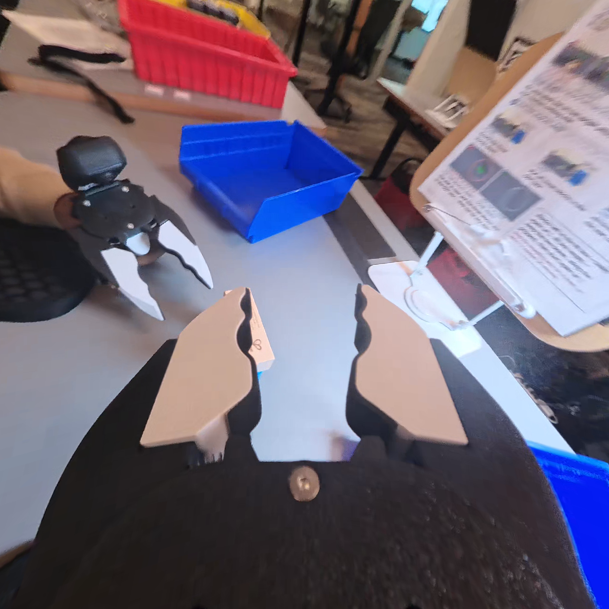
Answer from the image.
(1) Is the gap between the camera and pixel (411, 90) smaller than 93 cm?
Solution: no
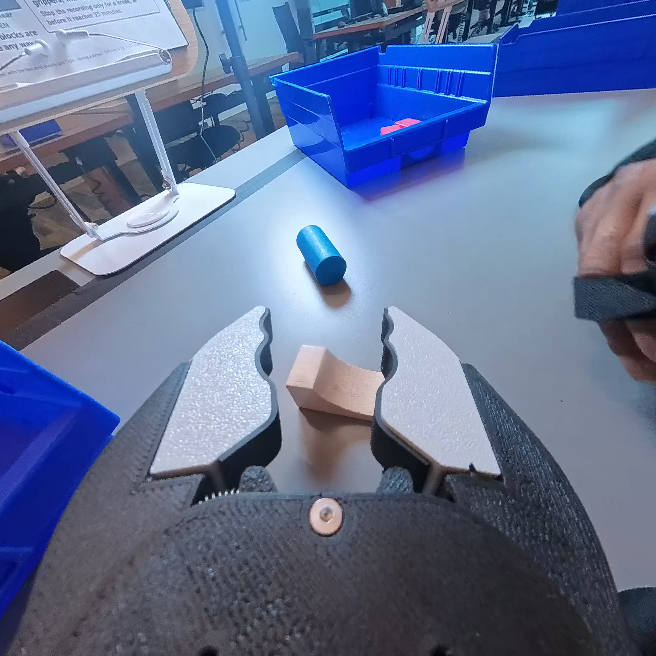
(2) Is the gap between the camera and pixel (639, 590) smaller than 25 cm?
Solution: yes
